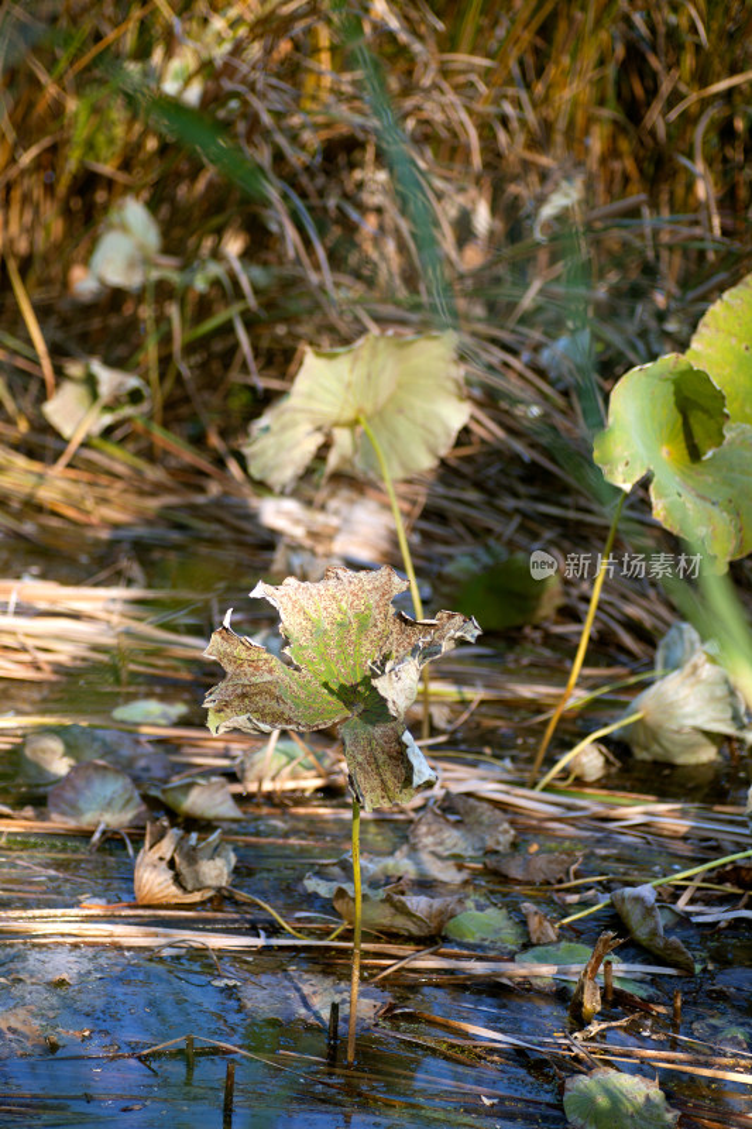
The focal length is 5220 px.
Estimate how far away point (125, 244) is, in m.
7.300
